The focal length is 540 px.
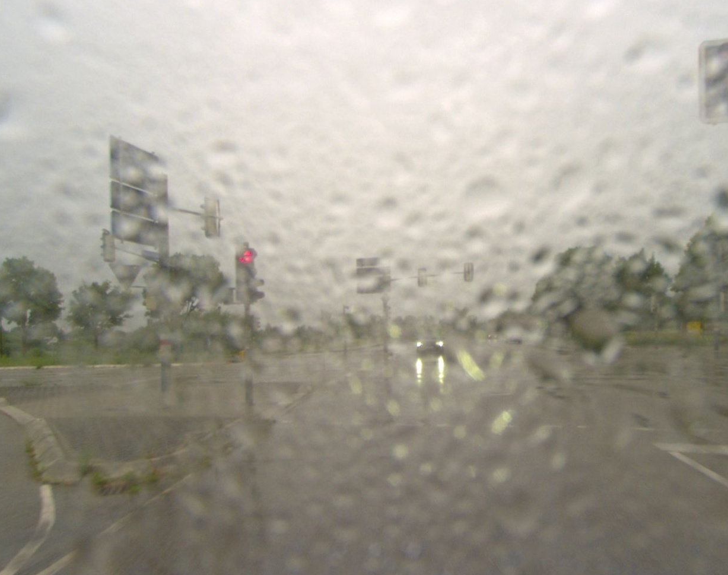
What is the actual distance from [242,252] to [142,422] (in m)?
3.87

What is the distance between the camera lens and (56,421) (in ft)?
37.6

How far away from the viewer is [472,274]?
3827 cm

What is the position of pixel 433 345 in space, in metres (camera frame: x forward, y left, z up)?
(36.06, -4.82, -3.96)

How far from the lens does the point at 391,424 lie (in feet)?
30.5

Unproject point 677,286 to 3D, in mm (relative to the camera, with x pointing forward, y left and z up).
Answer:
(45664, -27784, 52)

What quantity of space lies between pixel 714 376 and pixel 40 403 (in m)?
33.0

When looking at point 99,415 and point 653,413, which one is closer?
point 653,413

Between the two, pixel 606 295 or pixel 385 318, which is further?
pixel 606 295

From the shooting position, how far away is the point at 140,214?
15.6 m

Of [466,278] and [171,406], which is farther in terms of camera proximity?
[466,278]

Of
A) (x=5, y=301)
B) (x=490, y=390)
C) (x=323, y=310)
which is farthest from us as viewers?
(x=5, y=301)

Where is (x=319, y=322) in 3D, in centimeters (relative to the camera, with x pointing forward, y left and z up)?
(4049, 311, -272)

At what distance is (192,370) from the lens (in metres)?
25.9

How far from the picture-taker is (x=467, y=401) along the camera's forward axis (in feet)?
39.3

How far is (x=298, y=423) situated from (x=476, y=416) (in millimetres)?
3291

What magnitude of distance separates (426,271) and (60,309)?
127 ft

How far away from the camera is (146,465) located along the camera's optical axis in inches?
248

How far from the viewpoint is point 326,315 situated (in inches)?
1613

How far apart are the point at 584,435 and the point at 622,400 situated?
14.6 feet

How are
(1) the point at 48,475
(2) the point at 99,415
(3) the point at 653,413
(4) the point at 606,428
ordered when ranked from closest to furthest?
(1) the point at 48,475 < (4) the point at 606,428 < (3) the point at 653,413 < (2) the point at 99,415

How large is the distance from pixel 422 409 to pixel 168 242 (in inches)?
356

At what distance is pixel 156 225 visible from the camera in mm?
15751
